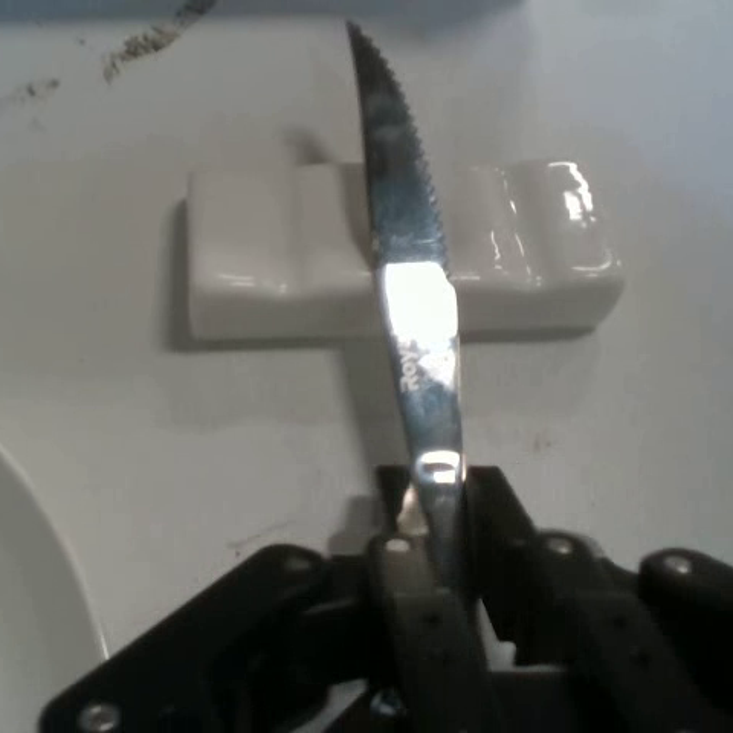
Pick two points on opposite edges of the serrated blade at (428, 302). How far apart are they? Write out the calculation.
Real span ≈ 1.6 cm
Edge pixels: (382, 311), (456, 298)
Span in the image = √((456 − 382)² + (311 − 298)²) = 75 px
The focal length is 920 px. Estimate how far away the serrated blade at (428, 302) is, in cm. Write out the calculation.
Depth = focal length × real span ÷ span in the image = 920 × 1.6 ÷ 75 = 19.6 cm
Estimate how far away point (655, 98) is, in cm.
26.7
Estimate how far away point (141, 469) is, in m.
0.209
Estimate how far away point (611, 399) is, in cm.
22.6
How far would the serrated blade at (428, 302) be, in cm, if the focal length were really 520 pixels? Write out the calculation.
Depth = focal length × real span ÷ span in the image = 520 × 1.6 ÷ 75 = 11.1 cm
